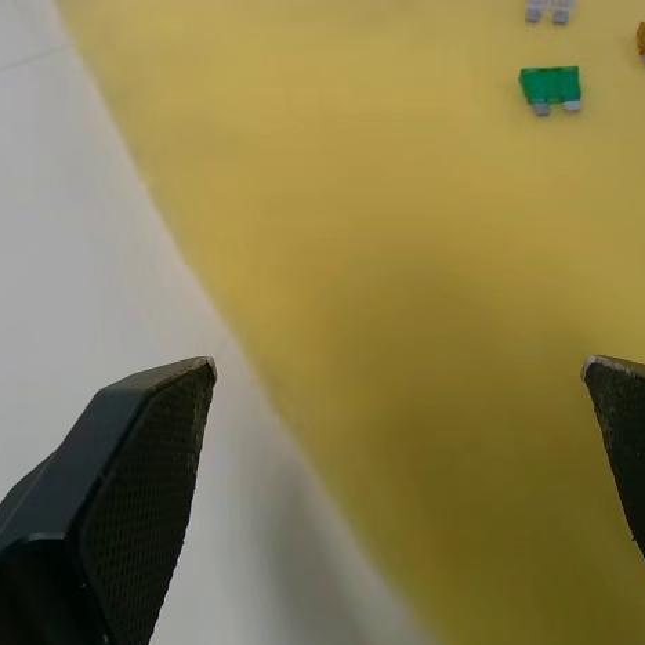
Question: Tell me the width of the green fuse in the real world.
A: 19 mm
B: 42 mm
Answer: A: 19 mm

